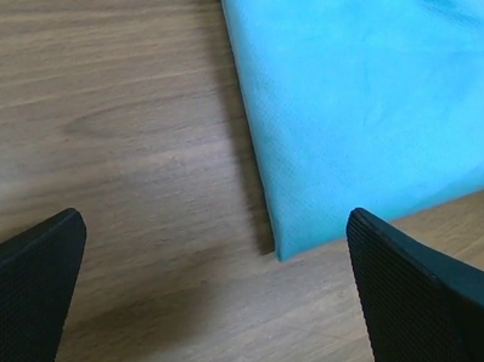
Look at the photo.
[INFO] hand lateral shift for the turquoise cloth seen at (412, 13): 0.088 m right.
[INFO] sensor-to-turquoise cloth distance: 0.216 m.
